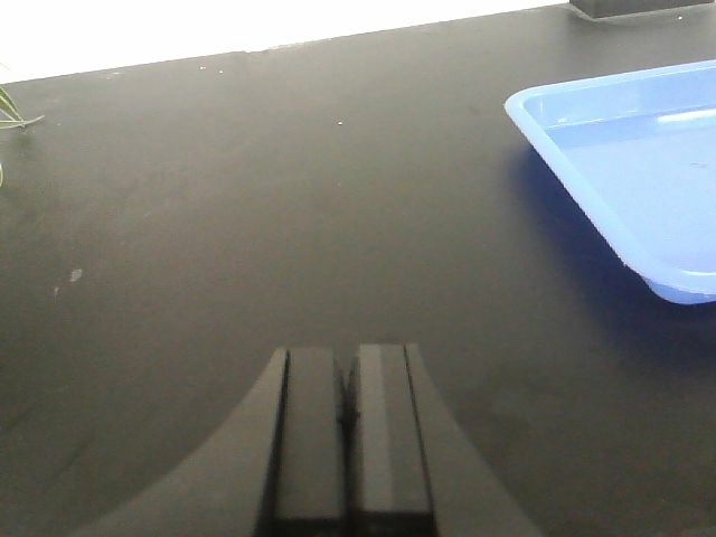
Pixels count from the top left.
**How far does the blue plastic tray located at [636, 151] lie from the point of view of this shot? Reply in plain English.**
In this image, the depth of the blue plastic tray located at [636, 151] is roughly 397mm.

